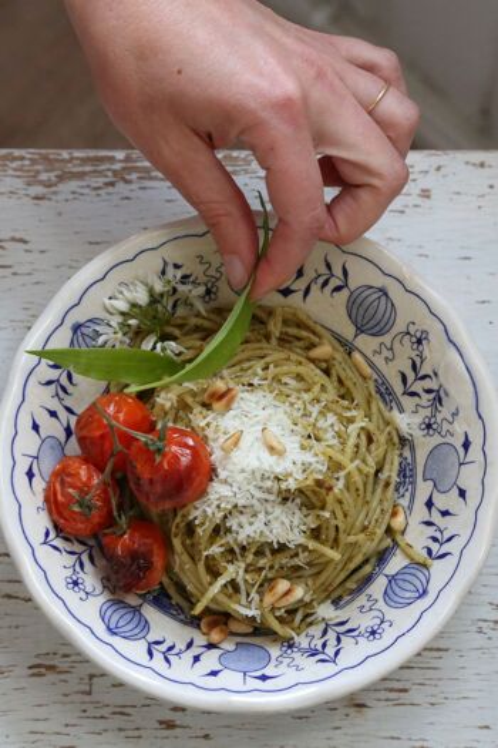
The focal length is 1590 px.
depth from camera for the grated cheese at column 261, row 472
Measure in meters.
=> 0.704 meters
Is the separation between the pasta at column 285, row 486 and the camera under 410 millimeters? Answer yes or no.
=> No
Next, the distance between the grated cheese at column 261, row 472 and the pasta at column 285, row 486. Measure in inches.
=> 0.6 inches
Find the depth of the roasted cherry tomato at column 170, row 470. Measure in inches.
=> 27.2 inches
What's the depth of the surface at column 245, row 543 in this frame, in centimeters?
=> 72.3 centimeters
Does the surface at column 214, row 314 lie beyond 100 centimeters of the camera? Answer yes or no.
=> No
